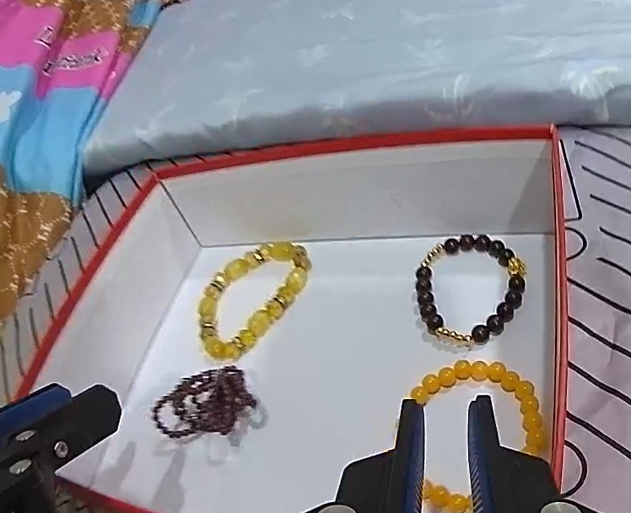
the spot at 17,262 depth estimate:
46.6 centimetres
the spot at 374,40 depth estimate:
41.4 centimetres
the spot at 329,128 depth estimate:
36.5 centimetres
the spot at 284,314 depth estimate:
27.4 centimetres
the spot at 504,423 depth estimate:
18.8 centimetres
